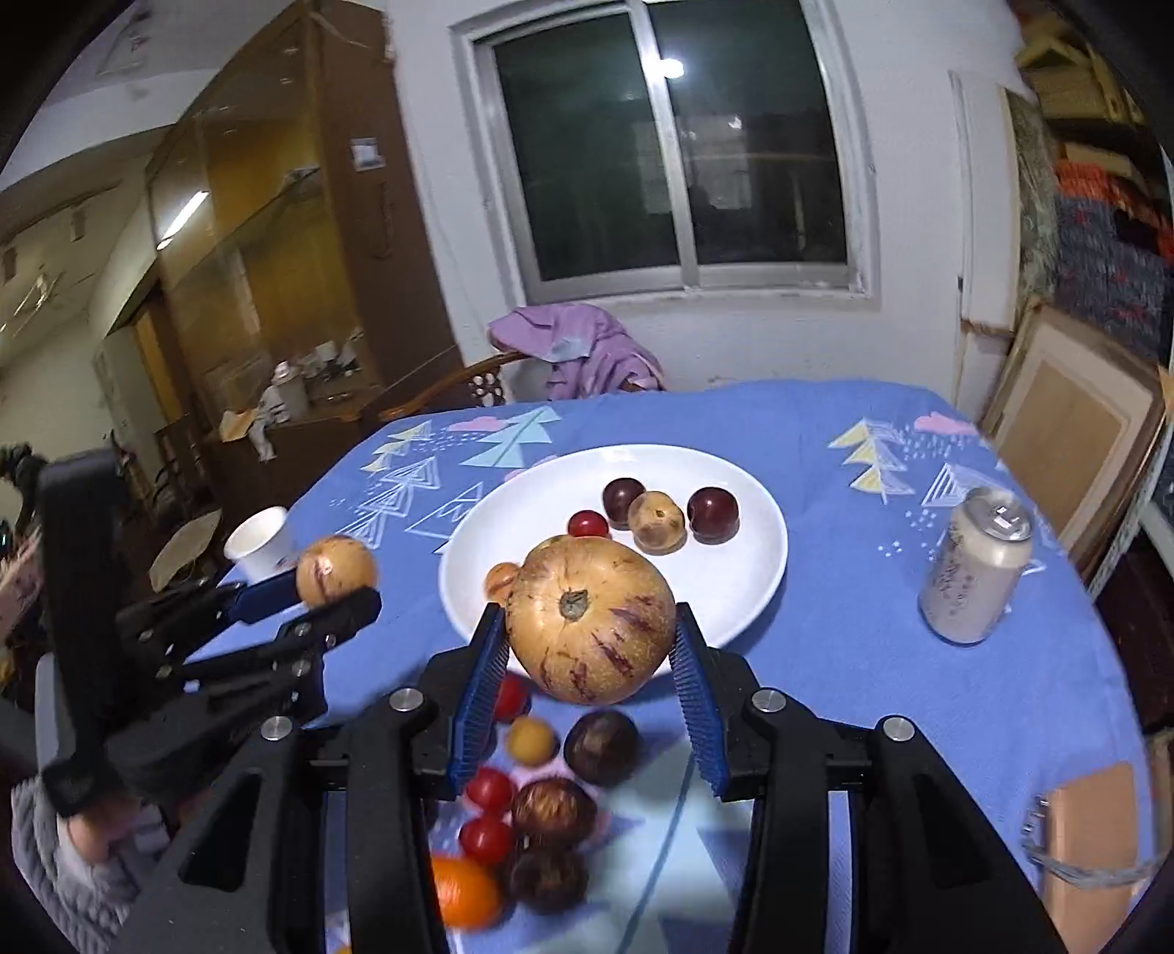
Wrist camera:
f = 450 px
Question: Looking through the camera, which side of the round brown fruit near column 593, row 610 does the round tan fruit near column 336, row 564 sit on, right or left?
Answer: left

Question: To grab the round tan fruit near column 336, row 564 from the side while staying clear of the round brown fruit near column 593, row 610, approach from its left or right side, camera's view?
Answer: left

